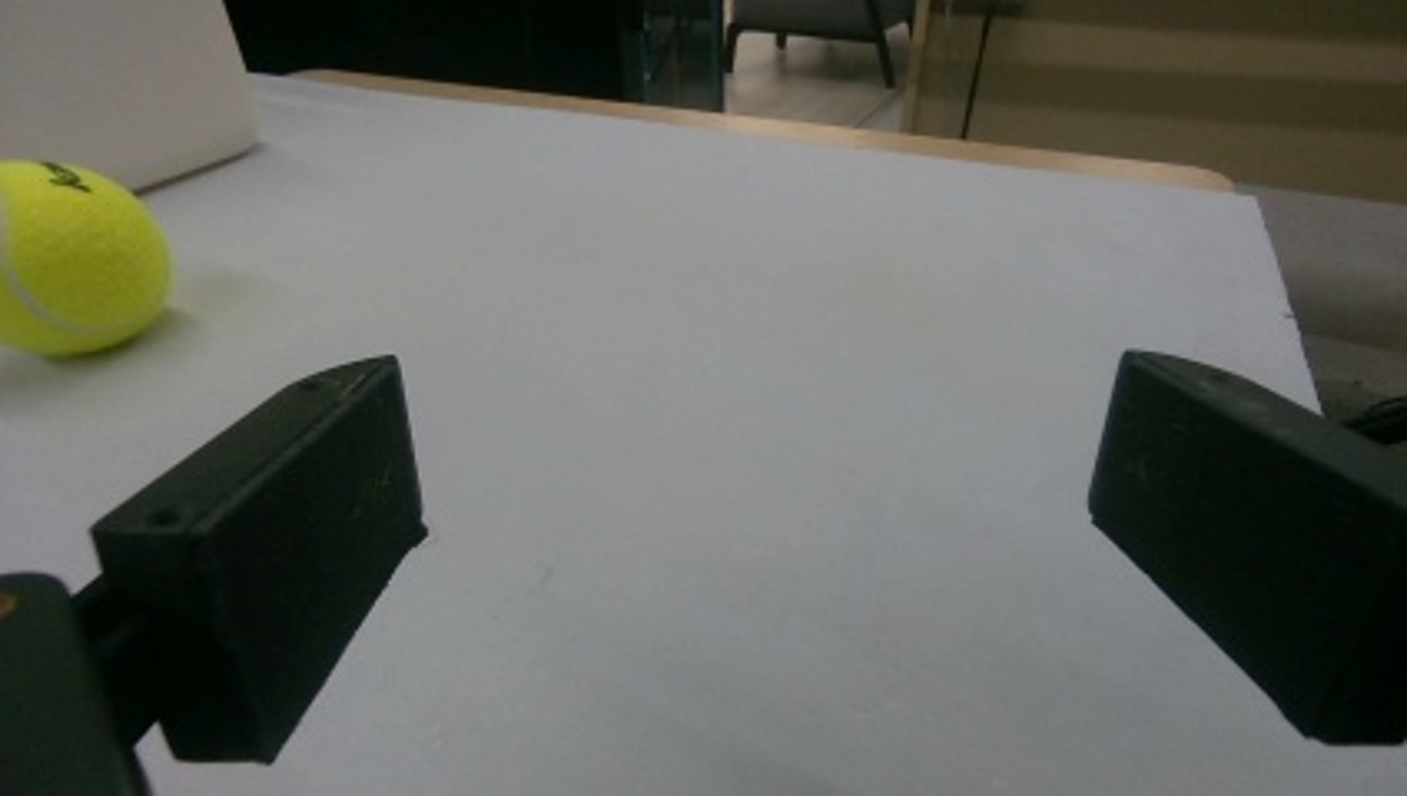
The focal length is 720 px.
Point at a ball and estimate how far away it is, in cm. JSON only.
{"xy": [77, 257], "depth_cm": 23.4}
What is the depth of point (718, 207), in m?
0.35
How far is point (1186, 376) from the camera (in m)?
0.08
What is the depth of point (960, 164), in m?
0.39
